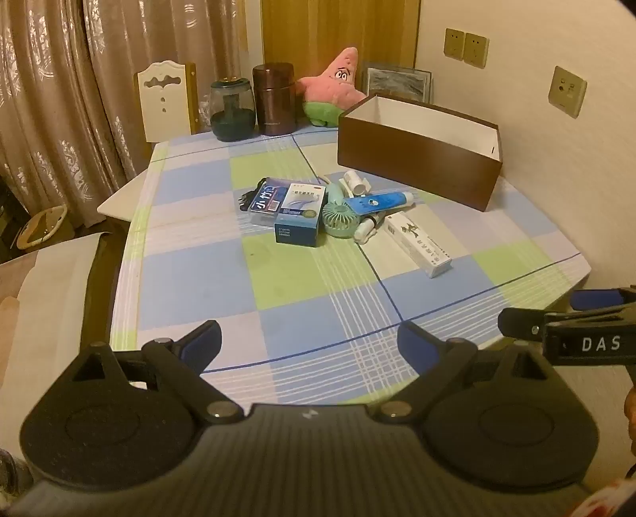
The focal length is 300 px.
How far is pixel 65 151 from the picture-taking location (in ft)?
4.098

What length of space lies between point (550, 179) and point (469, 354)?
665mm

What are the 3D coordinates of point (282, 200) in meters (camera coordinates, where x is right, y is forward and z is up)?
(-0.047, 0.499, 0.089)

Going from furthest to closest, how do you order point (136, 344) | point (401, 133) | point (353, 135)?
point (353, 135), point (401, 133), point (136, 344)

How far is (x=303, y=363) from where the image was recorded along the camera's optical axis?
328 mm

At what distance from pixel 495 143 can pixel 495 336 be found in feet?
1.563

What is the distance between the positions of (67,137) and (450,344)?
1.966 meters

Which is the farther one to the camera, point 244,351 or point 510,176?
point 510,176

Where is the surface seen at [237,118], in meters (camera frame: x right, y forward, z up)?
(-0.189, 0.703, 0.350)

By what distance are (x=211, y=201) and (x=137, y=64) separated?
1287mm

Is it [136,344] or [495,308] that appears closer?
[136,344]

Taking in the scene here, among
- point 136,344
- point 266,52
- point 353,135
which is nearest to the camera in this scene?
point 136,344

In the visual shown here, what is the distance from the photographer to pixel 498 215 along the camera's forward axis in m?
0.518

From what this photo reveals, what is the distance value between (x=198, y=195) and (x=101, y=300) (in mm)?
560

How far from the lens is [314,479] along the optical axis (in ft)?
0.133

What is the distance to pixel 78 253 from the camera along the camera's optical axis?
81.5cm

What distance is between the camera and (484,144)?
2.076ft

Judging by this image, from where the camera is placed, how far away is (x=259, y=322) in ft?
1.203

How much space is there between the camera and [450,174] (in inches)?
20.26

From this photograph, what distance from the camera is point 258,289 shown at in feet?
1.323

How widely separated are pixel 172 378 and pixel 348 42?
0.929 m

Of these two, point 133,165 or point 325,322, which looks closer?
point 325,322

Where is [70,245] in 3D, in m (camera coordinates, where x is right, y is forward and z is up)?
(-0.897, 0.846, 0.027)
